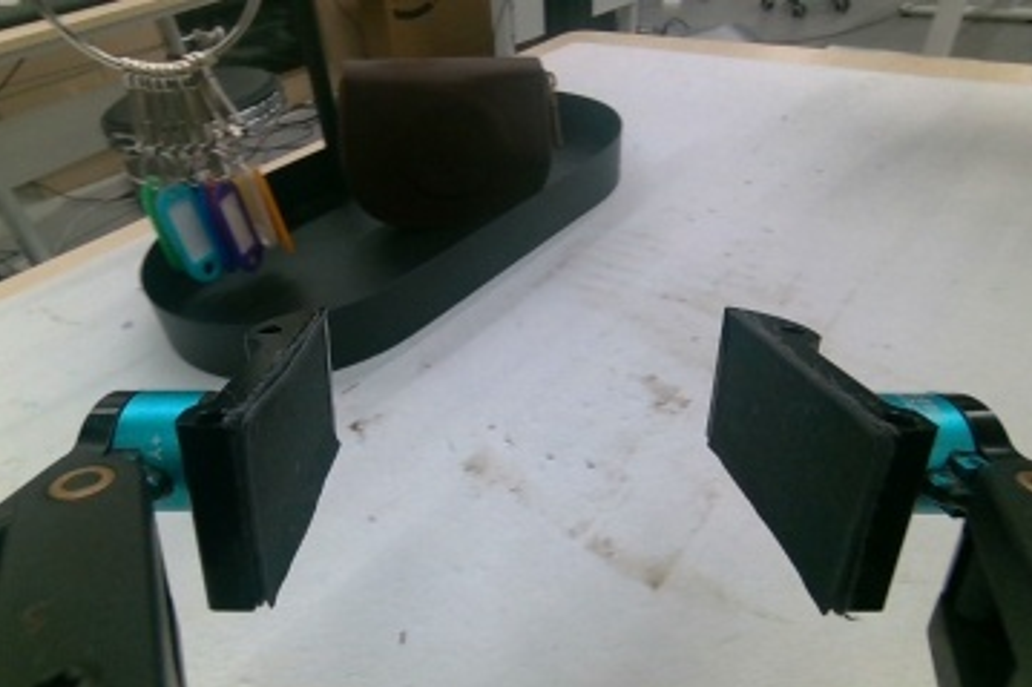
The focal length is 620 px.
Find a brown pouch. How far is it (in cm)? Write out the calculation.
Pixel: (449, 119)
Edges: (343, 143), (553, 143)
Span in the image = 553 − 343 = 210 px
True span ≈ 10.5 cm
Depth = focal length × true span / span in the image = 620 × 10.5 / 210 = 31.0 cm
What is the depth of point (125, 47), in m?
1.593
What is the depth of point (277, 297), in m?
0.314
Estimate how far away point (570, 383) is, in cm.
24.1
